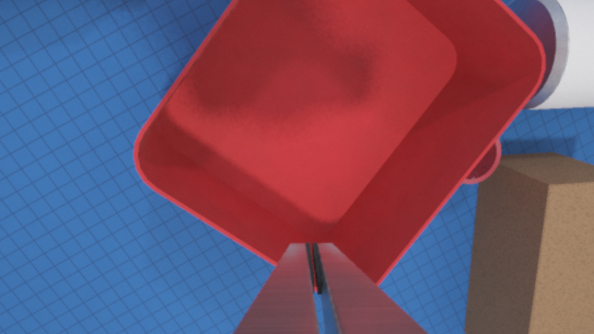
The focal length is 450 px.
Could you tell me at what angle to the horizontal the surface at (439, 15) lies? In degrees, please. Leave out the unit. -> 90
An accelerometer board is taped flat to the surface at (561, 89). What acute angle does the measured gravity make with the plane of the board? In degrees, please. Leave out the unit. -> 55
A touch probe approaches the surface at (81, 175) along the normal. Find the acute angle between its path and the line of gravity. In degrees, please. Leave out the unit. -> 0
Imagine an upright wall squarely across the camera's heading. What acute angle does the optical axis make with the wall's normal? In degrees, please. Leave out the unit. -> 72
